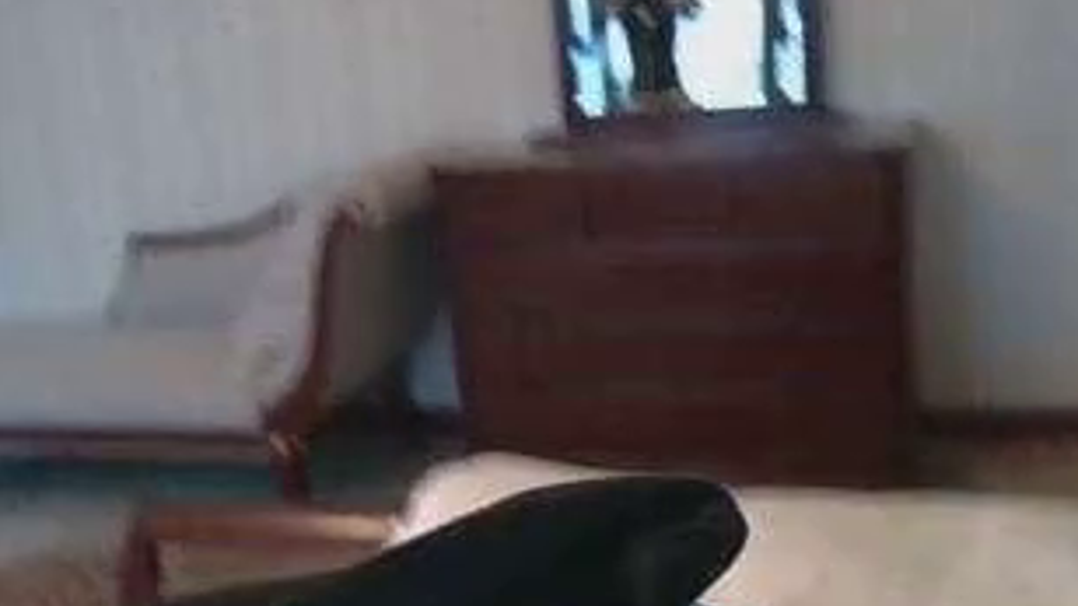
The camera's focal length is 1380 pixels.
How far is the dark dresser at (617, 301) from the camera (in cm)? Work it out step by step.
Physical size ~ 110.9 cm
Opposite edges: (453, 301), (908, 301)
Size in the image = 908 - 453 = 455 px
Depth = focal length * physical size / size in the image = 1380 * 110.9 / 455 = 336.4 cm
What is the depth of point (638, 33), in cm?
359.0
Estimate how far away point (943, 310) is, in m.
3.60
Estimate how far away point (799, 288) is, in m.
3.21
